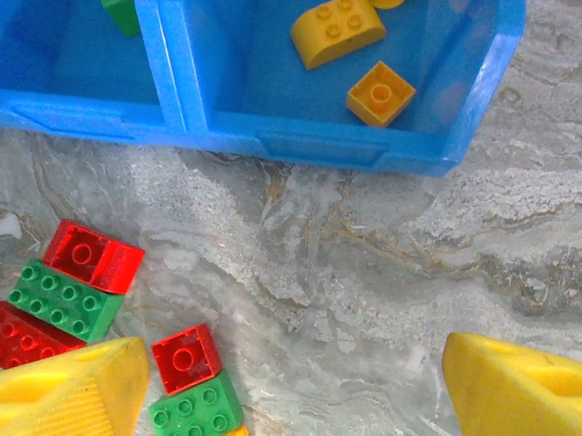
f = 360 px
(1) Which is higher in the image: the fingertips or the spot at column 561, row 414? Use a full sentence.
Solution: The fingertips are higher in the image.
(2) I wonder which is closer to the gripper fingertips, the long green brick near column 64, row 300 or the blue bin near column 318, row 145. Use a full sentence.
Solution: Between the blue bin near column 318, row 145 and the long green brick near column 64, row 300, the end-of-arm tool is nearest to the blue bin.
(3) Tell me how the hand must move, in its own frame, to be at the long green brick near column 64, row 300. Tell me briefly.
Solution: Go 14.8 centimetres left, 7.3 centimetres down and 11.5 centimetres forward.
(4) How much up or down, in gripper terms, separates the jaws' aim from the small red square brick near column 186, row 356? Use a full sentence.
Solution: In the gripper's frame, the small red square brick near column 186, row 356 sits relative to its pointing line, up or down, at 9.8 centimetres down.
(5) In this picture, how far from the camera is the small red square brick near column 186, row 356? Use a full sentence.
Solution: The z-distance from the camera to the small red square brick near column 186, row 356 is 21.7 centimetres.
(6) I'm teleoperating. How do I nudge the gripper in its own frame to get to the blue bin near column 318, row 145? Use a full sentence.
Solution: It's 1.5 centimetres right, 2.3 centimetres up and 13.2 centimetres forward in the gripper's frame.
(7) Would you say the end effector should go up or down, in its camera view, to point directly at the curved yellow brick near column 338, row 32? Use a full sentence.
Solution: To face the curved yellow brick near column 338, row 32 head-on, the arm should shift in its camera frame up.
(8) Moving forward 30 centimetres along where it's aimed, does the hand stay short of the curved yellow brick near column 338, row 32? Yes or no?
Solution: No
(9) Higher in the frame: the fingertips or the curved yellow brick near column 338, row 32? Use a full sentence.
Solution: The curved yellow brick near column 338, row 32 is higher in the frame.
